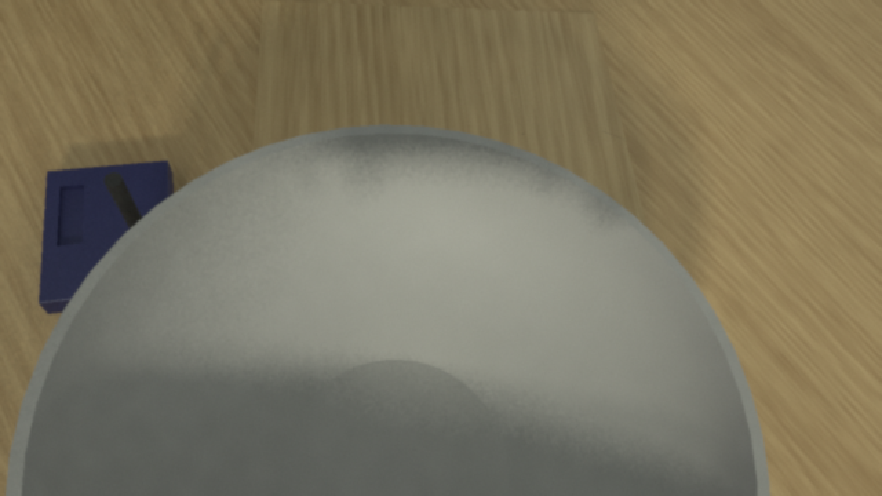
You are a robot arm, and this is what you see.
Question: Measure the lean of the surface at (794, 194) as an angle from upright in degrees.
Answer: around 90 degrees

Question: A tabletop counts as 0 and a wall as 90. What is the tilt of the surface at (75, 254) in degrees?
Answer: around 0 degrees

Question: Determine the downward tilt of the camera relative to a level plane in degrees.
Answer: around 61 degrees

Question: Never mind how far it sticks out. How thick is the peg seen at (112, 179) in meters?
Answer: around 0.007m

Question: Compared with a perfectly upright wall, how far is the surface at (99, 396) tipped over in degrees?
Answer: around 23 degrees

